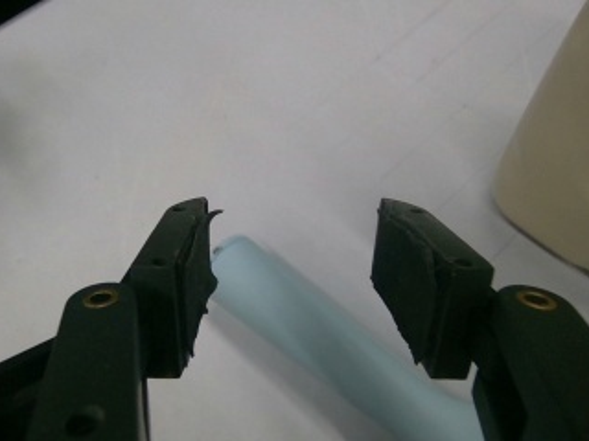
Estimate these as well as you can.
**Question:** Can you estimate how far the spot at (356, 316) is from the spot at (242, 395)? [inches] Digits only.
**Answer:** 2.3

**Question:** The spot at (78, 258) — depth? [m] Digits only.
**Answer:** 0.200

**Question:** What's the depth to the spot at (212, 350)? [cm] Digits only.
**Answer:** 17.1

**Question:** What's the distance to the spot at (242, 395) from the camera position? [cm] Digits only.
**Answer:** 16.1

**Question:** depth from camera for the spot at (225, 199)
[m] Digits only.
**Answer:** 0.206

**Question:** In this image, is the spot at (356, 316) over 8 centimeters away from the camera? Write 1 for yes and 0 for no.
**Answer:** 1

